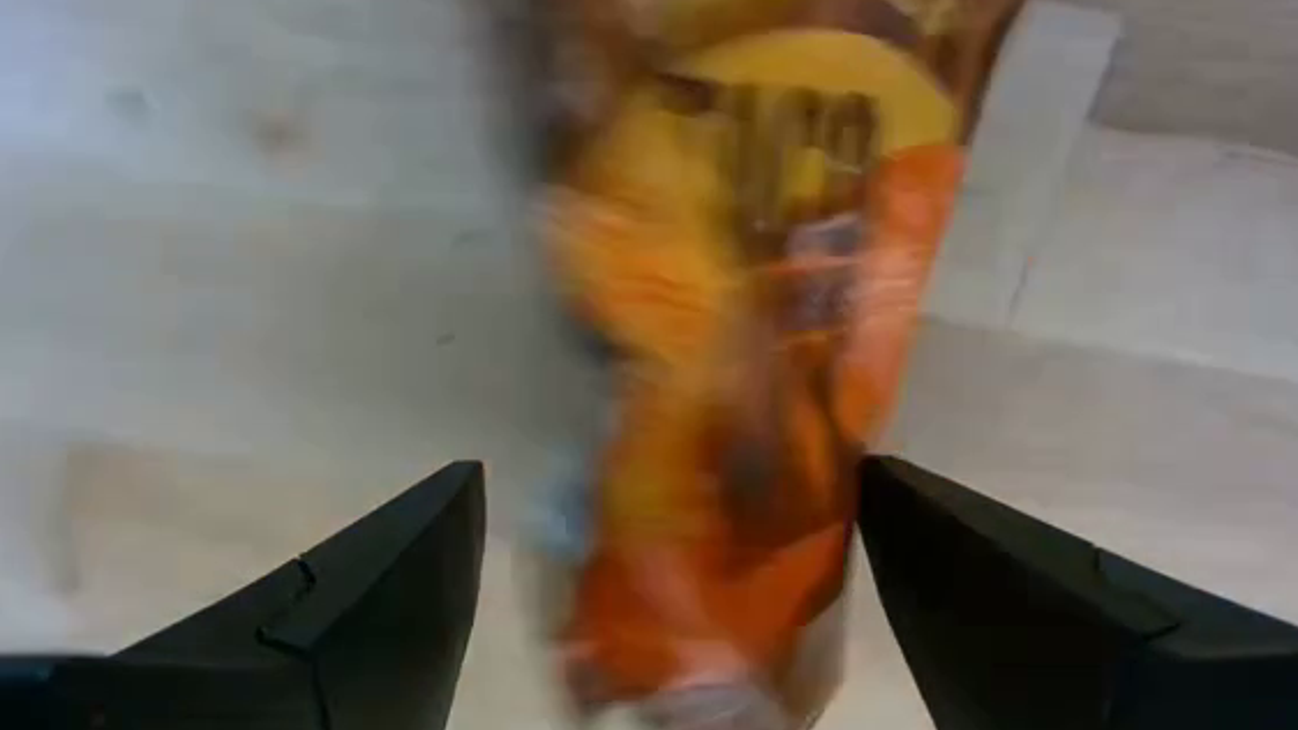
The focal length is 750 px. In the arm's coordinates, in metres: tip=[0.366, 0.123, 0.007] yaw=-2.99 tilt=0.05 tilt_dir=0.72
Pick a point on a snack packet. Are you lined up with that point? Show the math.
Snack packet: at (749, 356)
Going straight down, the gripper lands at: (689, 499)
Error right in the image ≈ 0.006 m
Error up in the image ≈ 0.025 m
Image right, in the arm's axes = (cos(yaw), sin(yaw)) = (cos(-2.99), sin(-2.99)) = (-0.989, -0.151)
Image up, in the arm's axes = (-sin(yaw), cos(yaw)) = (0.151, -0.989)
Move = error right · image right + error up · image up = 0.006 · (-0.989, -0.151) + 0.025 · (0.151, -0.989) = (-0.002, -0.026) m
New position = tip + move = (0.366, 0.123) + (-0.002, -0.026) = (0.364, 0.097) m
Distance to move = √((-0.002)² + (-0.026)²) = 0.026 m
Lined up (within 0.02 m)? 0.026 ≥ 0.02, so no
